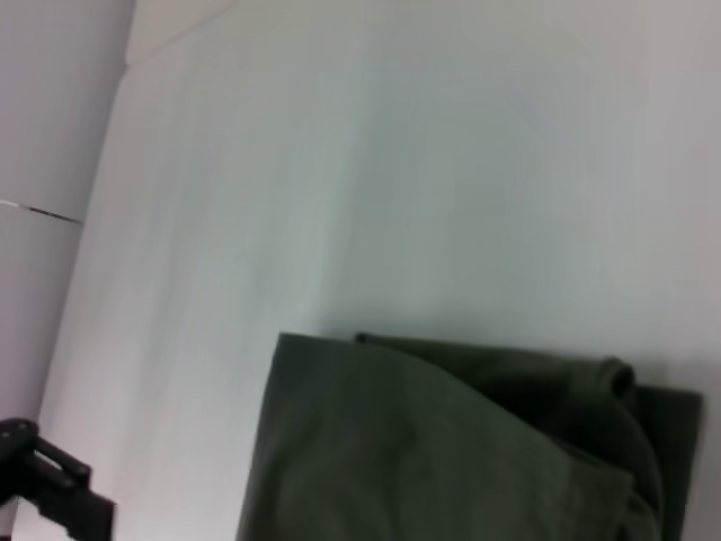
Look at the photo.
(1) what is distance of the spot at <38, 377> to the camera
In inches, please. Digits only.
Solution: 36.6
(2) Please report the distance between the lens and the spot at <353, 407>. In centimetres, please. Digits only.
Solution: 36.4
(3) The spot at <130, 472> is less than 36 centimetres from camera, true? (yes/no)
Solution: No
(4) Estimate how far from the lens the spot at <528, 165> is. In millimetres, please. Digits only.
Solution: 352
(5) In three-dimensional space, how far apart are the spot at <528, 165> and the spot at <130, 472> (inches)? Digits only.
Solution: 18.1
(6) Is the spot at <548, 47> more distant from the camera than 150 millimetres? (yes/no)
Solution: Yes
